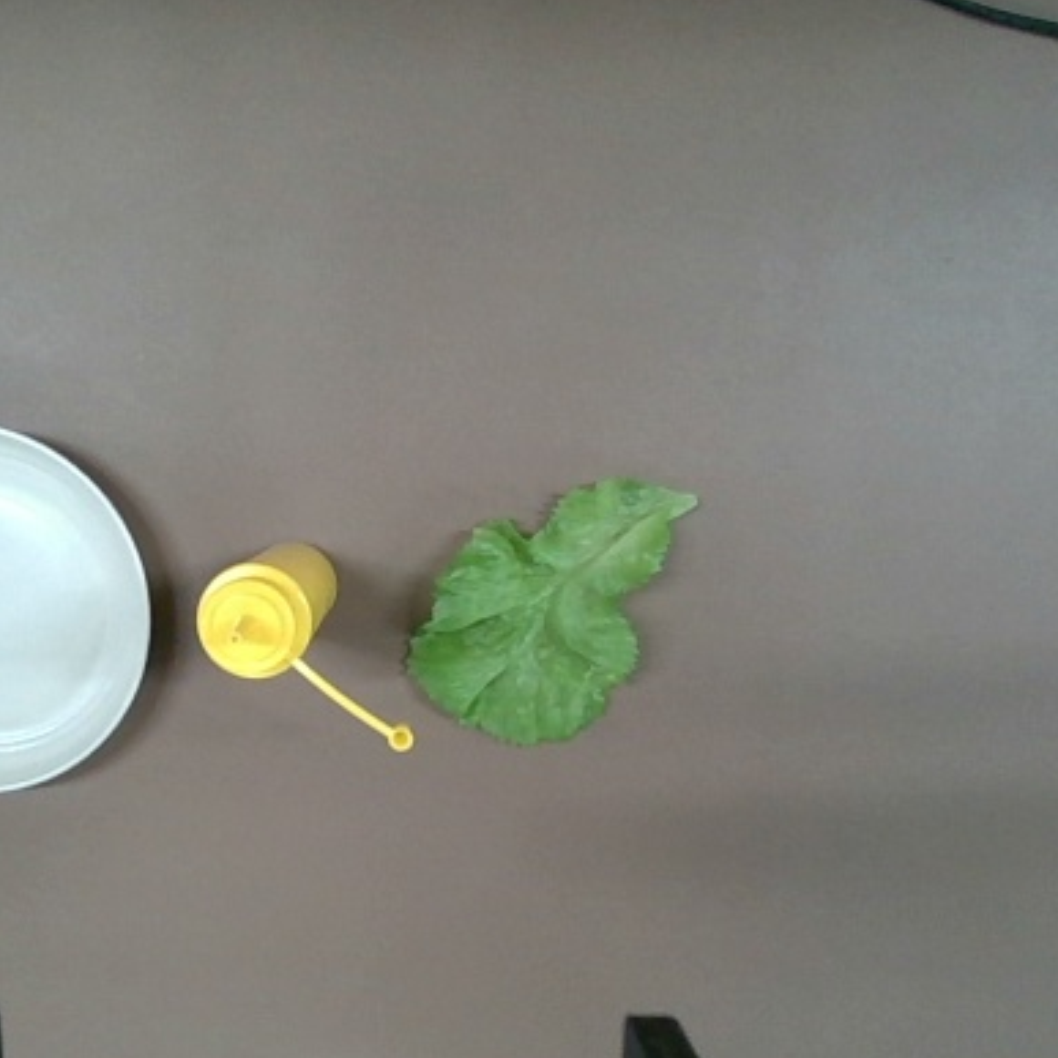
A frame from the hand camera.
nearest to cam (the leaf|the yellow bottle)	yellow bottle
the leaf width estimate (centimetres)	10.1
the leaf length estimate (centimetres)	14.6
